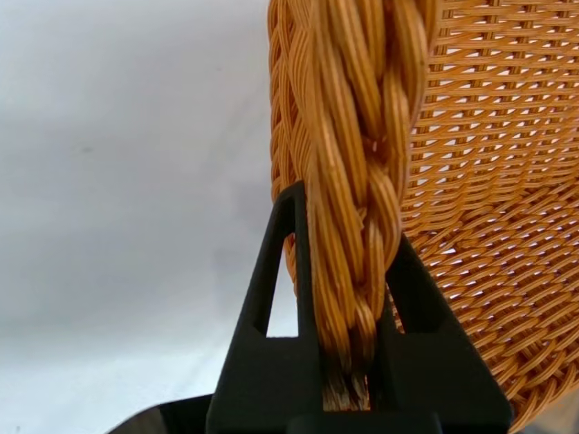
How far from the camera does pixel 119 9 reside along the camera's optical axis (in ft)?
0.686

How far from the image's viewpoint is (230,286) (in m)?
0.297

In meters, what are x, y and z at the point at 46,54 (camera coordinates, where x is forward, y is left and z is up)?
(0.197, 0.107, 0.071)

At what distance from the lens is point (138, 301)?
259 mm

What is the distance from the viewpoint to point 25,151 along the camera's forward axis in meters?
0.204

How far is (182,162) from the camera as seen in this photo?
0.252 meters

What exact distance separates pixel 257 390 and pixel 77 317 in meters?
0.205

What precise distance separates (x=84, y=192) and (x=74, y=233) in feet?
0.072

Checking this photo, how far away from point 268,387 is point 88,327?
209 millimetres

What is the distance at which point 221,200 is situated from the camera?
0.896 feet

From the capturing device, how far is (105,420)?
26.8cm

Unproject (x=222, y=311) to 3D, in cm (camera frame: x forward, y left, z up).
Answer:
(29.8, 4.4, -6.3)

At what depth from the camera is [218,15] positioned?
23.8 cm

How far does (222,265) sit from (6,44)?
0.162m

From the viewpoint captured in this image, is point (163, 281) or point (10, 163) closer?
point (10, 163)

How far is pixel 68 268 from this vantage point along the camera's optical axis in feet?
0.757

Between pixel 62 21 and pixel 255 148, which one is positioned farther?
pixel 255 148

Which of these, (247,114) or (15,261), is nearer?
(15,261)

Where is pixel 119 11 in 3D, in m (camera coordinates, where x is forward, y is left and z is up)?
(0.209, 0.079, 0.096)

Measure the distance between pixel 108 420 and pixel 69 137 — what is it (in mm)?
170

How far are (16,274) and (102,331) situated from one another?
5.7 cm
